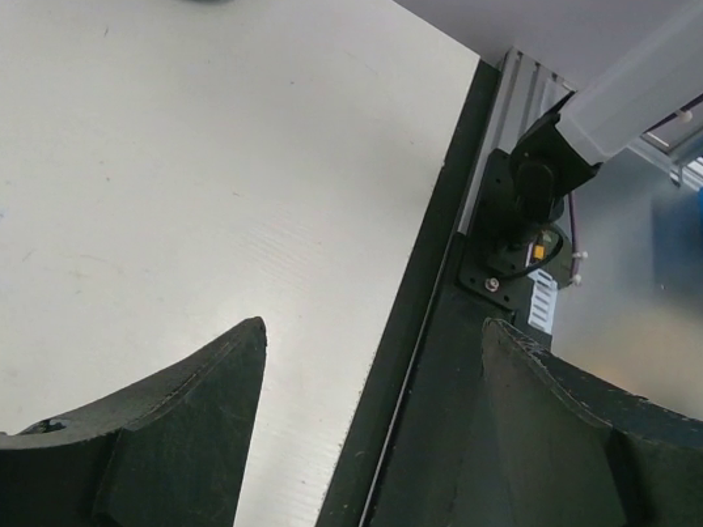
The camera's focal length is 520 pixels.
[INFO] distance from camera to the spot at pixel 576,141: 41.0 cm
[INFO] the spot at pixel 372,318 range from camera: 45.4 cm
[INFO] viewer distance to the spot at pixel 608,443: 6.6 cm
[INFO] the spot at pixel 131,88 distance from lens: 46.7 cm
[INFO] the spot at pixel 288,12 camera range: 58.1 cm
